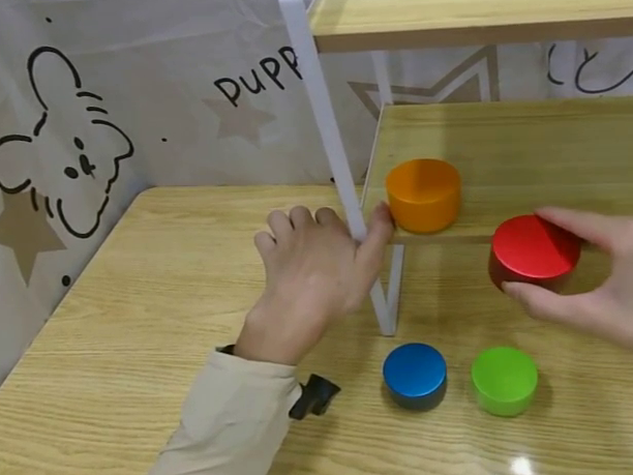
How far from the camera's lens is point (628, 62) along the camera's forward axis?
48.6 cm

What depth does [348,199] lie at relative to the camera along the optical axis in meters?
0.35

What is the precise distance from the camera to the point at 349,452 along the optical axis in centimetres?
42.5

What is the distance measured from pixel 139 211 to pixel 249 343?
0.45m

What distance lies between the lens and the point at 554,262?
29.0 cm

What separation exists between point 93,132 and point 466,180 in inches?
19.90

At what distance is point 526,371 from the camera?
396 mm

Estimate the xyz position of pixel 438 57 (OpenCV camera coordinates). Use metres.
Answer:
(0.126, -0.208, 0.508)

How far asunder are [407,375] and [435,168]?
0.19 meters

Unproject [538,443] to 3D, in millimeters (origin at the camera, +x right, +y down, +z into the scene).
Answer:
(177, 184, 391)

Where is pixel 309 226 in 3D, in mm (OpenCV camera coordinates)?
(-4, -10, 394)

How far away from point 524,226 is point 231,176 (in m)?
0.48

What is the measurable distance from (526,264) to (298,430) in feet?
0.89

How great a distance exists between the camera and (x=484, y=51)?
495 millimetres

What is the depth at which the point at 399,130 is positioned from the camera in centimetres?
47.2

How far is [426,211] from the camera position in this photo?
14.02 inches

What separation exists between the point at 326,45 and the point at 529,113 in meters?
0.27

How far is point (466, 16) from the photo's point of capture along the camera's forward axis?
0.798ft

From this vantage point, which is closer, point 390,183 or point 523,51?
point 390,183
